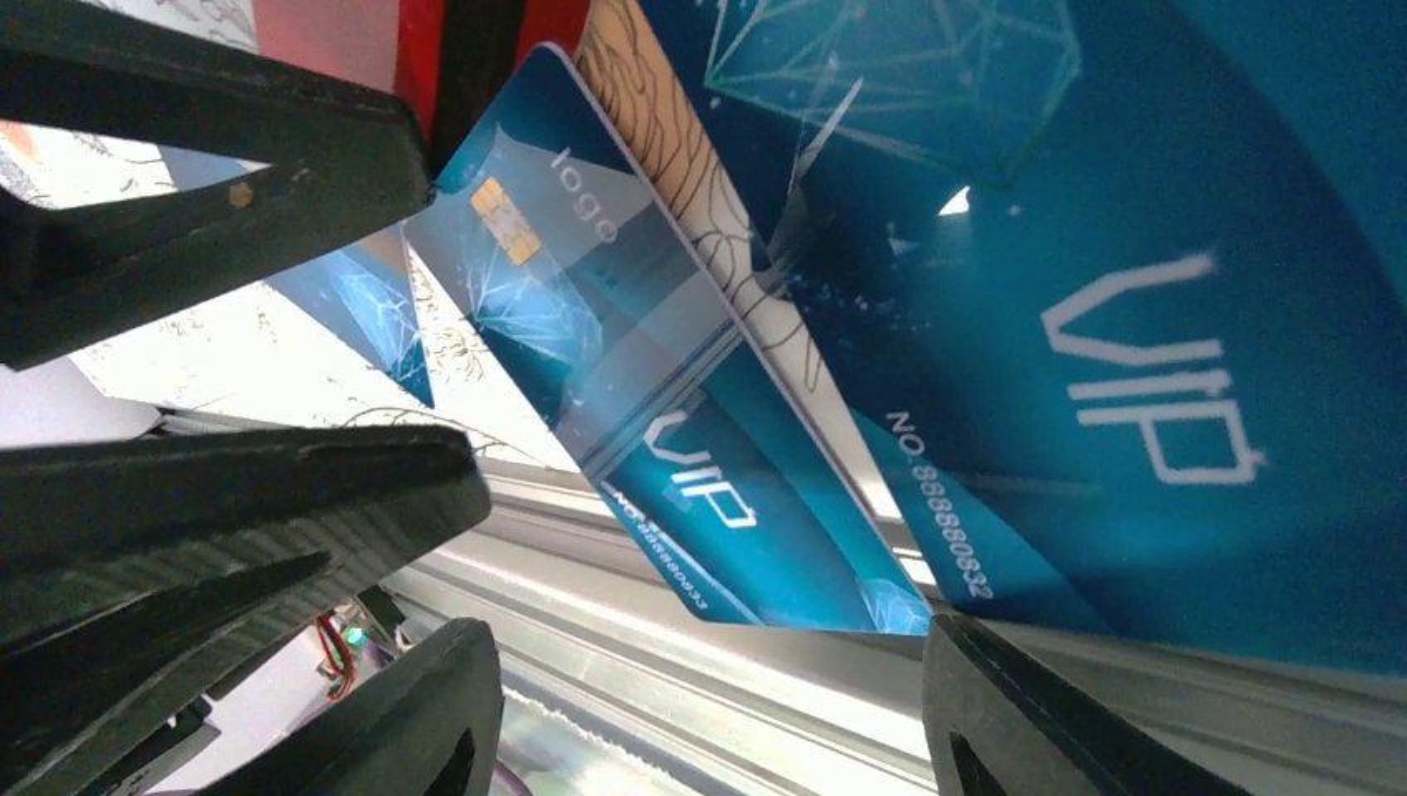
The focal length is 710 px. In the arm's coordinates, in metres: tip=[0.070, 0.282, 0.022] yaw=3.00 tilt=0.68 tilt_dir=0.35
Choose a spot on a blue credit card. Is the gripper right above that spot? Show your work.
Blue credit card: at (559, 256)
Spot straight below the gripper: (786, 572)
Offset right in the picture ≈ -0.036 m
Offset up in the picture ≈ 0.042 m
Picture right, in the arm's axes = (cos(yaw), sin(yaw)) = (cos(3.00), sin(3.00)) = (-0.990, 0.141)
Picture up, in the arm's axes = (-sin(yaw), cos(yaw)) = (-0.141, -0.990)
Move = offset right × picture right + offset up × picture up = -0.036 × (-0.990, 0.141) + 0.042 × (-0.141, -0.990) = (0.030, -0.047) m
Target = tip + move = (0.070, 0.282) + (0.030, -0.047) = (0.100, 0.235) m
Distance to move = √(0.030² + (-0.047)²) = 0.056 m
Lined up (within 0.02 m)? 0.056 ≥ 0.02, so no
